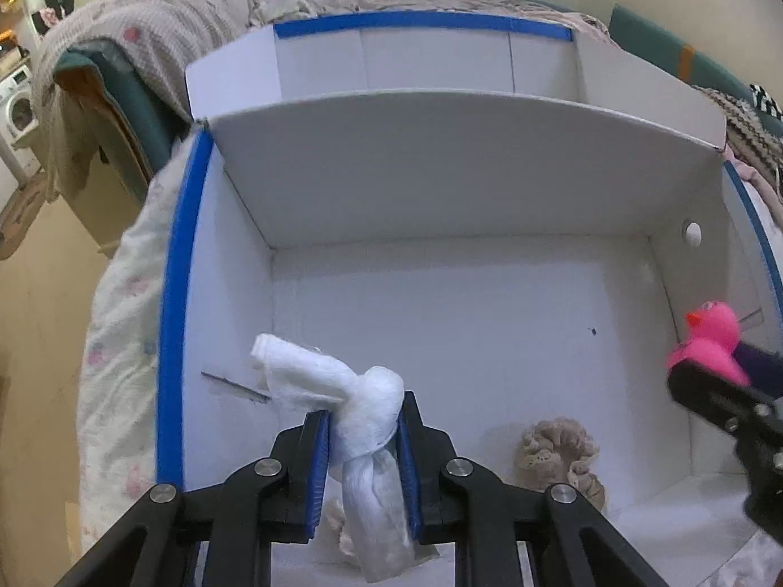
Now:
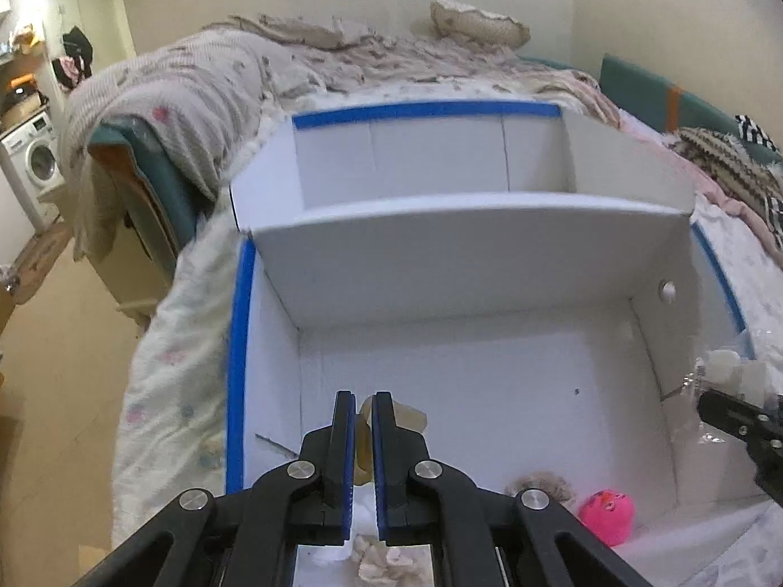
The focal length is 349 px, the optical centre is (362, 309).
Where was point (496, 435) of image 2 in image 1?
[502, 377]
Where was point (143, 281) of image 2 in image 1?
[122, 219]
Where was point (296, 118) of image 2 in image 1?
[278, 26]
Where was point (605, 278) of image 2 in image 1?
[626, 207]
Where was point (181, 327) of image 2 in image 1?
[145, 253]
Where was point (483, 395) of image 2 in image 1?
[487, 328]
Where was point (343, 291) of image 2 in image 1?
[323, 198]
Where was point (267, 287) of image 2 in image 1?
[229, 192]
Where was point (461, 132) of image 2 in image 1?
[464, 46]
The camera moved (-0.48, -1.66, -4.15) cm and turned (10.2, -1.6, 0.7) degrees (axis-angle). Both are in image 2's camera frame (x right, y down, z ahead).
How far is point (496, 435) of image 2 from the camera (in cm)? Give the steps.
Same point in image 1: (502, 377)
Lens distortion: too large to triangulate
Estimated depth ~ 23.5 cm
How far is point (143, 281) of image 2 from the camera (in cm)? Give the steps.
Same point in image 1: (122, 219)
Lens distortion: too large to triangulate
Estimated depth ~ 78.8 cm
